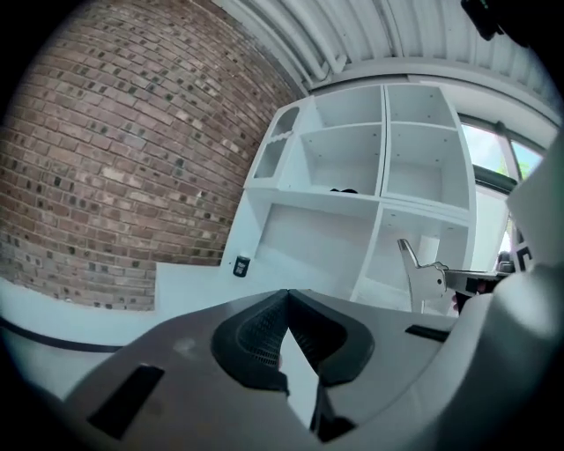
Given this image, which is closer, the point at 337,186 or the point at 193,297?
the point at 193,297

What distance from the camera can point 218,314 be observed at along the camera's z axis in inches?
2.52

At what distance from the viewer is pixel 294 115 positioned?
0.651m

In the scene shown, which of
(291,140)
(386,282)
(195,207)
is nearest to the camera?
(386,282)

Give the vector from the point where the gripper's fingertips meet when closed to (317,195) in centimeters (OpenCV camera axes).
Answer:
(11.5, -16.2, 38.0)

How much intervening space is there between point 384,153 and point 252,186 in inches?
24.26

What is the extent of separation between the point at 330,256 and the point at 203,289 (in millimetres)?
625

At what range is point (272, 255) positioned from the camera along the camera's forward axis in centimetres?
90.8

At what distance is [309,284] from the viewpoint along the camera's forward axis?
71.3 cm

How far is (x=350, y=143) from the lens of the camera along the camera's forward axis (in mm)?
526

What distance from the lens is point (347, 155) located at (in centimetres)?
61.6

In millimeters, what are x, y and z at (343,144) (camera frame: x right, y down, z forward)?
(275, -384, 550)

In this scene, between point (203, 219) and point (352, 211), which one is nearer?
point (352, 211)

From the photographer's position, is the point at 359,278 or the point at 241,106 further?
the point at 241,106

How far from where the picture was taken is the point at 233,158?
2.567 ft

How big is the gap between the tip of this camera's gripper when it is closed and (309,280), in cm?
67.7

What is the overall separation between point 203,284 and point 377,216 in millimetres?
703

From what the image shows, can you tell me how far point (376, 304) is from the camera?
44.5 centimetres

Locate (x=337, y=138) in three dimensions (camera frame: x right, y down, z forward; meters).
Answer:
(0.239, -0.398, 0.533)

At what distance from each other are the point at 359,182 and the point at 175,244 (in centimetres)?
104.9

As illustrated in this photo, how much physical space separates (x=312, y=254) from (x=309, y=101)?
88.9 centimetres

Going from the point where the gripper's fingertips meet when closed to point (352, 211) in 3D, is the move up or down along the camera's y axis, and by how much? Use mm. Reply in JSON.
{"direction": "up", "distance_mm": 107}

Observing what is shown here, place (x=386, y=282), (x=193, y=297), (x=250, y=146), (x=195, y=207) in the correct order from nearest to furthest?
(x=193, y=297), (x=386, y=282), (x=195, y=207), (x=250, y=146)

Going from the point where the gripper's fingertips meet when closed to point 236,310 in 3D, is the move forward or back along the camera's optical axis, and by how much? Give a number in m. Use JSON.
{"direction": "back", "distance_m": 0.039}

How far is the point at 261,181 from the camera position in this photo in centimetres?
66.2

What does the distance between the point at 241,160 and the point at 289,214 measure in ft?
1.603

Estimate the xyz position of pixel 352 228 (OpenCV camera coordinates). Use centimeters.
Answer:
(34.0, 2.0, 63.9)
